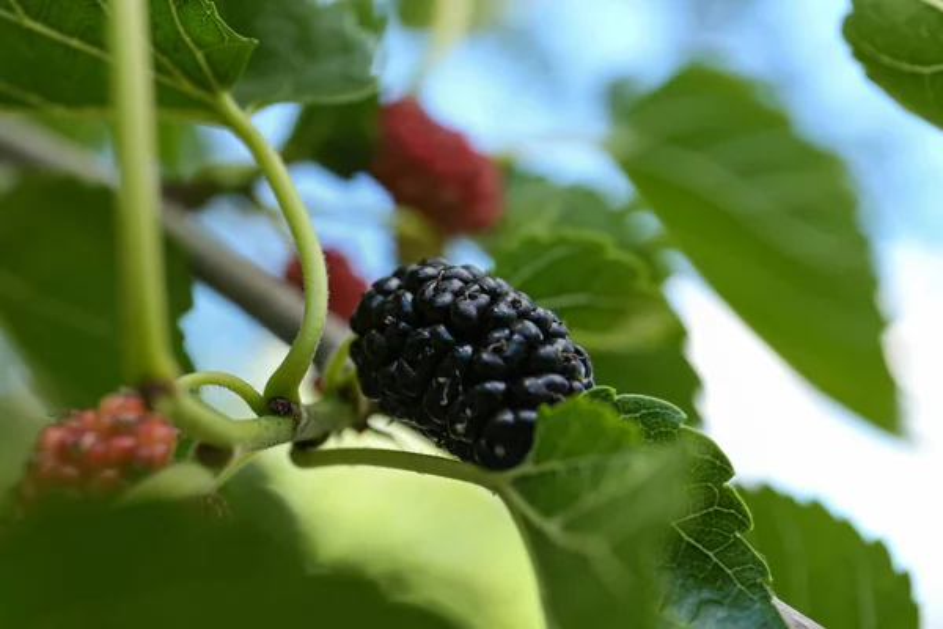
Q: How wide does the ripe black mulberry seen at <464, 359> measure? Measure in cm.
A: 1.5 cm.
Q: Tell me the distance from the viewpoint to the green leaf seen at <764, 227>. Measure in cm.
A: 25.9 cm.
